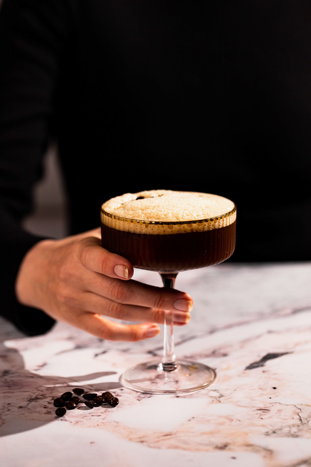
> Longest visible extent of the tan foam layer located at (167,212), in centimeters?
10.6 centimeters
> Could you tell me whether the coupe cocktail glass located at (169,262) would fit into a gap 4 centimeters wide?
no
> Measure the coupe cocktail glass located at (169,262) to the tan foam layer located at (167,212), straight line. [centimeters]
3.9 centimeters
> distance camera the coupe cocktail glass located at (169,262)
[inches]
22.9 inches
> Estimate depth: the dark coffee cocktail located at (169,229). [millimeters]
571 millimeters
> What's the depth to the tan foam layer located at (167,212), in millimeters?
580 millimeters
